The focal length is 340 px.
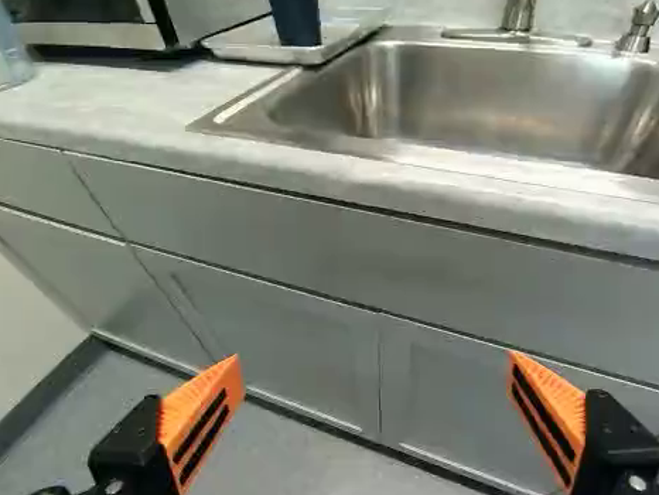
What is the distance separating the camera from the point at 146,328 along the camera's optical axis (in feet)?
3.074

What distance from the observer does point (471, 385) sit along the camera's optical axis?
47.0 centimetres

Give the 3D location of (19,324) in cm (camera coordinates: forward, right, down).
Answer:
(112.2, -94.4, 24.3)

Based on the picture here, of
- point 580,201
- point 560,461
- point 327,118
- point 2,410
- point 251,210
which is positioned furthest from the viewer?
point 2,410

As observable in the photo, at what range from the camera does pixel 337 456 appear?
91.1cm

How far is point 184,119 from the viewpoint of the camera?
45.6 centimetres

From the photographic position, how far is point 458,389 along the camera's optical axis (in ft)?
1.618

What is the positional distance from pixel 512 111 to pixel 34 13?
0.876 metres

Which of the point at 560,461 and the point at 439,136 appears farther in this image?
the point at 439,136

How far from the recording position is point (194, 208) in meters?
0.465

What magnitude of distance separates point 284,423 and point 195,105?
88.7 centimetres

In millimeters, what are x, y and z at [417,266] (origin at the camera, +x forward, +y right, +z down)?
(360, 96, 22)

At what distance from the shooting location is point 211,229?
481mm

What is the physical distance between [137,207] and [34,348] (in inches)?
39.94

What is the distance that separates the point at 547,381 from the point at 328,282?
32.7cm

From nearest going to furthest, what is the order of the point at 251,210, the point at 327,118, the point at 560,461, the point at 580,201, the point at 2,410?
the point at 560,461 < the point at 580,201 < the point at 251,210 < the point at 327,118 < the point at 2,410

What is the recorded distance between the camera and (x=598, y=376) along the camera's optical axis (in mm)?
343

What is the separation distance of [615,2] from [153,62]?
827mm

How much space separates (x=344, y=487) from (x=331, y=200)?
85.0 cm

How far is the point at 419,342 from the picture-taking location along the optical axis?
0.452 m

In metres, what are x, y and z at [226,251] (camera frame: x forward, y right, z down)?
(0.500, -0.142, 0.008)
